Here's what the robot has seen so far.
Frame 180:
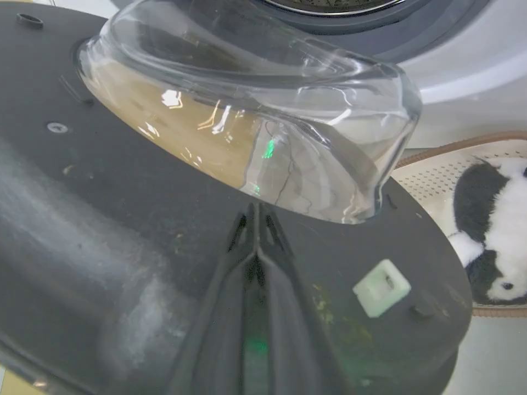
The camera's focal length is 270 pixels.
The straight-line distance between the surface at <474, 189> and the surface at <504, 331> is 243 mm.
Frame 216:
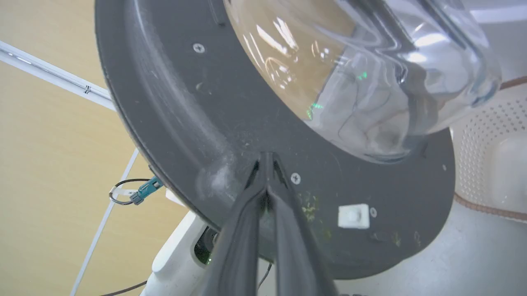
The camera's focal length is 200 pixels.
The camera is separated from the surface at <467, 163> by 423 mm.
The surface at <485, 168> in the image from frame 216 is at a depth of 405 mm.
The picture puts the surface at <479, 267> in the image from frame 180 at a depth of 380 mm.
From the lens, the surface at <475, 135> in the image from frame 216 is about 432 mm away.
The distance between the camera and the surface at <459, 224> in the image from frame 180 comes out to 402 mm.
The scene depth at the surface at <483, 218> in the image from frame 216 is 391 mm.
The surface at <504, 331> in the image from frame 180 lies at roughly 426 mm from the camera.
